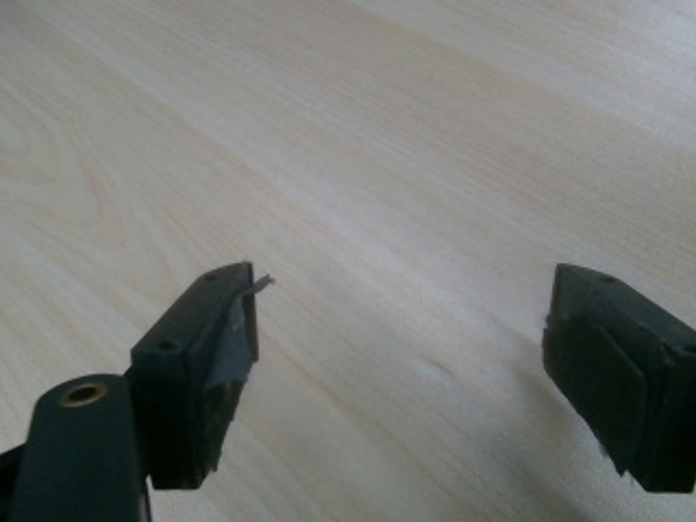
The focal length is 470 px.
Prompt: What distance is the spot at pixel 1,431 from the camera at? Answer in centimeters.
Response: Roughly 13.3 centimetres.

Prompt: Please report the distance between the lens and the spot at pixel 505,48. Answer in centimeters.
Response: Roughly 16.6 centimetres.

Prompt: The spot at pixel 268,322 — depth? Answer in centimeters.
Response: Roughly 13.5 centimetres.

